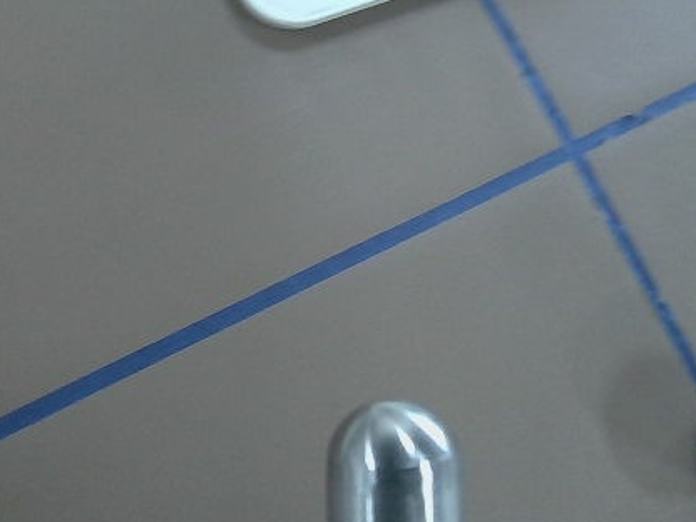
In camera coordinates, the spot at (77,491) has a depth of 37 cm.
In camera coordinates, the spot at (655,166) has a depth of 49 cm.
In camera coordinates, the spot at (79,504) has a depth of 37 cm.
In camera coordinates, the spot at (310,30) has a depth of 46 cm.
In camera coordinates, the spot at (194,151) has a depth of 43 cm.
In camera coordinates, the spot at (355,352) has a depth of 42 cm.
